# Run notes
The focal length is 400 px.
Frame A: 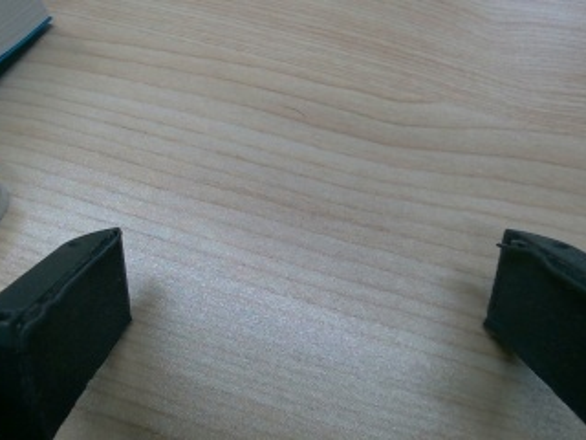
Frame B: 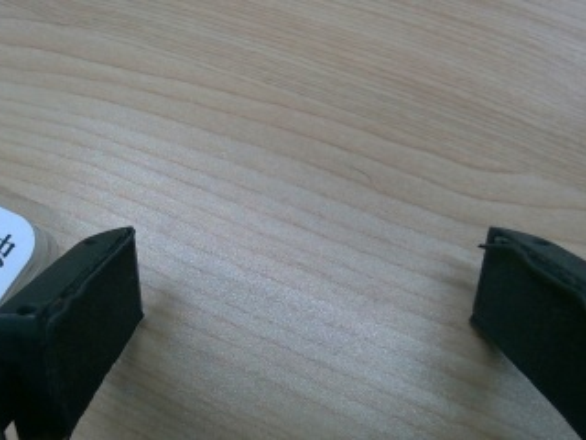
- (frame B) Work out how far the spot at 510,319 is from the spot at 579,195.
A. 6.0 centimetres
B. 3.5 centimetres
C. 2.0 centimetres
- A. 6.0 centimetres
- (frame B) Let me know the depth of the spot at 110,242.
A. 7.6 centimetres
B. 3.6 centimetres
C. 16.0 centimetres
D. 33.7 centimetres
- A. 7.6 centimetres
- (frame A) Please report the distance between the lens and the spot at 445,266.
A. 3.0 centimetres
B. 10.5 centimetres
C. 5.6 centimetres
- B. 10.5 centimetres
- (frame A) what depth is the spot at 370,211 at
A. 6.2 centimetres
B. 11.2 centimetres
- B. 11.2 centimetres
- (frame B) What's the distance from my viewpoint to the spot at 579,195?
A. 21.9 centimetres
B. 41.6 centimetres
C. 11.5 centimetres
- C. 11.5 centimetres
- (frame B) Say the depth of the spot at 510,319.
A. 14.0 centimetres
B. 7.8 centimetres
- B. 7.8 centimetres
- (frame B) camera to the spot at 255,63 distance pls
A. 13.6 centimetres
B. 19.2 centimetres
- A. 13.6 centimetres
